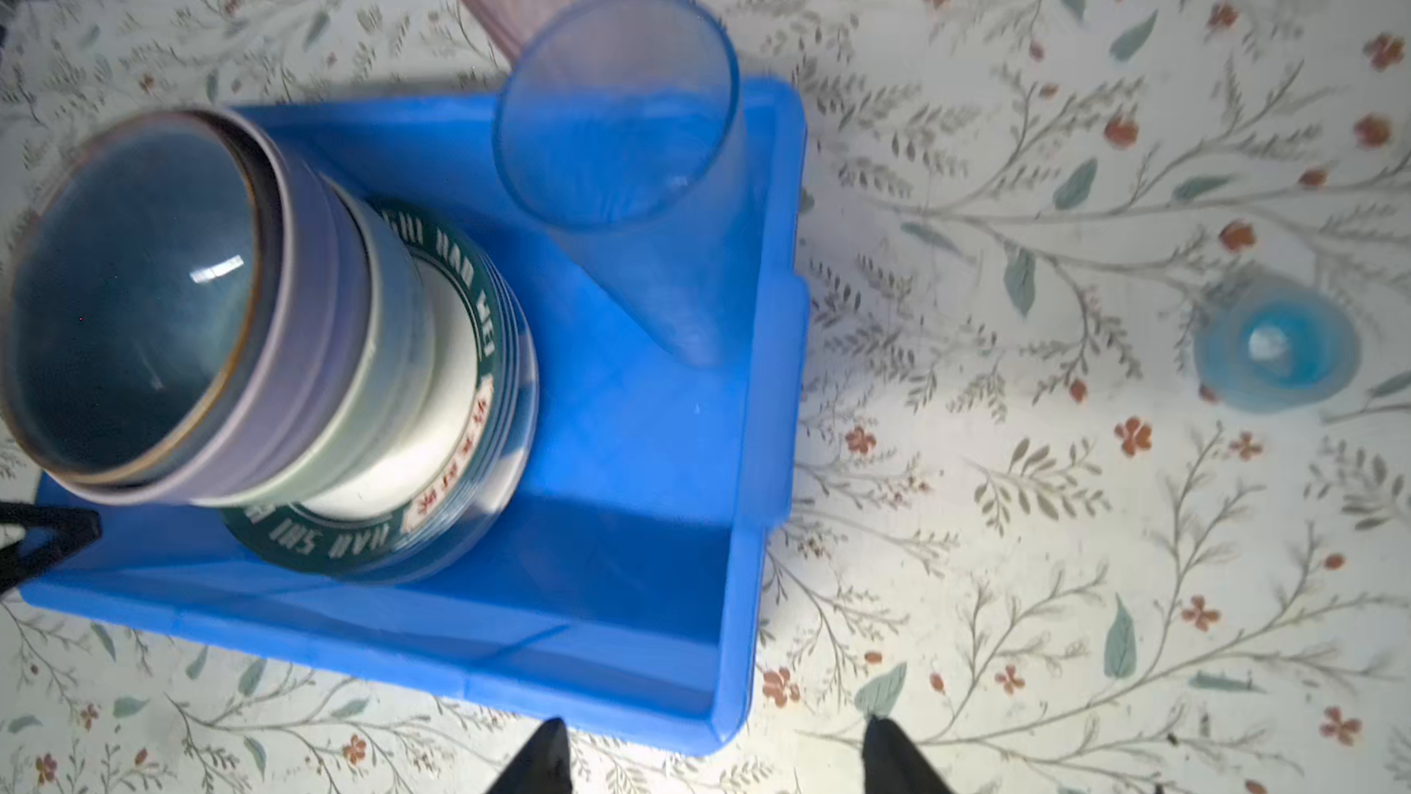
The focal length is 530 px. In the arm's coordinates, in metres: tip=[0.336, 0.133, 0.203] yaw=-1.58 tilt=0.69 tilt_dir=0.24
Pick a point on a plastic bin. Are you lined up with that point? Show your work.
Plastic bin: at (587, 620)
Going straight down, the gripper lands at: (787, 622)
Error right in the image ~ -0.109 m
Error up in the image ~ -0.001 m
Image right, in the arm's axes = (cos(yaw), sin(yaw)) = (cos(-1.58), sin(-1.58)) = (-0.009, -1.000)
Image up, in the arm's axes = (-sin(yaw), cos(yaw)) = (1.000, -0.009)
Move = error right * image right + error up * image up = -0.109 * (-0.009, -1.000) + (-0.001) * (1.000, -0.009) = (0.000, 0.109) m
New position = tip + move = (0.336, 0.133) + (0.000, 0.109) = (0.336, 0.242) m
Length of the move = sqrt(0.000**2 + 0.109**2) = 0.109 m
Lined up (within 0.02 m)? 0.109 >= 0.02, so no
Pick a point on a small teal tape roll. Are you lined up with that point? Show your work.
Small teal tape roll: at (1277, 340)
Going straight down, the gripper lands at: (787, 622)
Error right in the image ~ 0.225 m
Error up in the image ~ 0.120 m
Image right, in the arm's axes = (cos(yaw), sin(yaw)) = (cos(-1.58), sin(-1.58)) = (-0.009, -1.000)
Image up, in the arm's axes = (-sin(yaw), cos(yaw)) = (1.000, -0.009)
Move = error right * image right + error up * image up = 0.225 * (-0.009, -1.000) + 0.120 * (1.000, -0.009) = (0.118, -0.226) m
New position = tip + move = (0.336, 0.133) + (0.118, -0.226) = (0.454, -0.093) m
Length of the move = sqrt(0.118**2 + (-0.226)**2) = 0.255 m
Lined up (within 0.02 m)? 0.255 >= 0.02, so no
